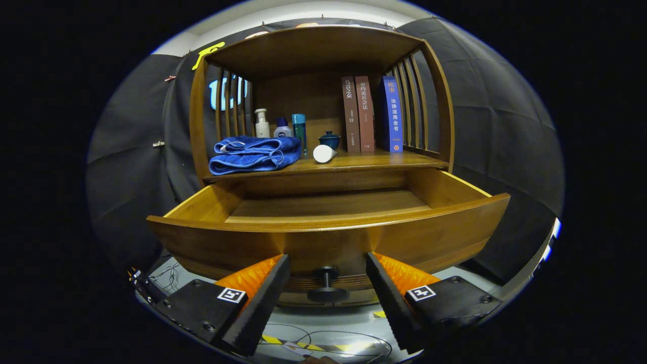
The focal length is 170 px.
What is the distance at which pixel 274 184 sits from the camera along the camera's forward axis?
0.438m

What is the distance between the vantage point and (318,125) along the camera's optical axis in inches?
22.52

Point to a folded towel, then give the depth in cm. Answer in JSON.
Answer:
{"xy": [252, 154], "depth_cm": 28.9}

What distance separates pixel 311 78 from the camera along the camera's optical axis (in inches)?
19.48

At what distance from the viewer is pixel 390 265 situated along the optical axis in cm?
10.7

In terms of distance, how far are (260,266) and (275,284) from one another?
0.024 metres

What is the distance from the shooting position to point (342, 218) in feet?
1.089

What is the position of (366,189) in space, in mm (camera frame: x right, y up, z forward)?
(108, -3, 447)

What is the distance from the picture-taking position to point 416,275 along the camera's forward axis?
84 millimetres

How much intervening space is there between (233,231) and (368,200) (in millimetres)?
324

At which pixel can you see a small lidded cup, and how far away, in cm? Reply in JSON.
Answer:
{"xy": [329, 140], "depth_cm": 48.1}

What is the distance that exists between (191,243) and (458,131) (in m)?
1.106

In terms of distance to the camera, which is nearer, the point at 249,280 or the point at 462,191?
the point at 249,280

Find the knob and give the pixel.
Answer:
[327,288]

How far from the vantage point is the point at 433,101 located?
678mm

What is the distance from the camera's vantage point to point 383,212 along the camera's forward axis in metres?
0.340

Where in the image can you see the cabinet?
(323, 174)

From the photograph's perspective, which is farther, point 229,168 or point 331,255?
point 229,168

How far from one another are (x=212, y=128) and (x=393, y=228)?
1162mm

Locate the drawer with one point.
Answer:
(328, 222)

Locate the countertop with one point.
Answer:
(354, 162)

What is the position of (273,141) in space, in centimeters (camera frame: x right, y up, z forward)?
(-10.6, 10.7, 30.5)

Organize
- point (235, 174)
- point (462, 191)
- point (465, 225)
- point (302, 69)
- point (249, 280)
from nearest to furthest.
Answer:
point (249, 280) → point (465, 225) → point (462, 191) → point (235, 174) → point (302, 69)
